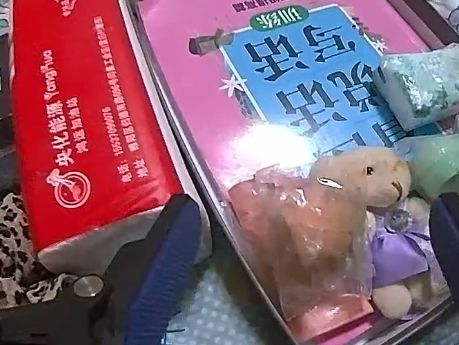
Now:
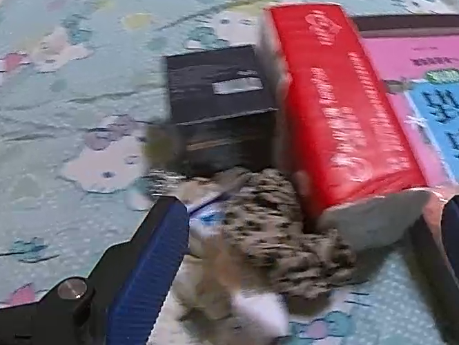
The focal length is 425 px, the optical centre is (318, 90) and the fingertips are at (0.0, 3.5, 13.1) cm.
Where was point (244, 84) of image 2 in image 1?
out of view
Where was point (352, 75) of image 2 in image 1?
[94, 49]
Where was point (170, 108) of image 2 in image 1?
out of view
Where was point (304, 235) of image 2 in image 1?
[24, 287]
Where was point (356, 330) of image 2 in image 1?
out of view
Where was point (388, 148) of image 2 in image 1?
[120, 151]
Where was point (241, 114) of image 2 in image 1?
out of view
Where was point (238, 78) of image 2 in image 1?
out of view
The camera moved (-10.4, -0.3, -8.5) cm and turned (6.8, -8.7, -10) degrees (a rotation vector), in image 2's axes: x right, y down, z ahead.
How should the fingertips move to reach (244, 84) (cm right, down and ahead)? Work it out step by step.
Same point in image 1: out of view, so can't triangulate
Estimated depth ≈ 29.8 cm
Right of the camera = (x − centre x) × depth ÷ focal length = (244 − 318) × 29.8 ÷ 425 = -5.2 cm
Down from the camera = (y − centre y) × depth ÷ focal length = (84 − 90) × 29.8 ÷ 425 = -0.4 cm
From the fingertips = (right, down, depth) − fingertips = (-5.2, -0.4, 29.8) − (0.0, 3.5, 13.1) = (-5.2, -3.9, 16.7) cm
Is that point where the fingertips would close? no
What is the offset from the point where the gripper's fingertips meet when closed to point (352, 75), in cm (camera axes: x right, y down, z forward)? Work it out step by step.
Same point in image 1: (94, 49)
Lens distortion: too large to triangulate
Estimated depth ≈ 29.1 cm
Right of the camera = (x − centre x) × depth ÷ focal length = (352 − 318) × 29.1 ÷ 425 = 2.3 cm
Down from the camera = (y − centre y) × depth ÷ focal length = (75 − 90) × 29.1 ÷ 425 = -1.0 cm
From the fingertips = (right, down, depth) − fingertips = (2.3, -1.0, 29.1) − (0.0, 3.5, 13.1) = (2.3, -4.5, 16.0) cm
Is that point where the fingertips would close? no
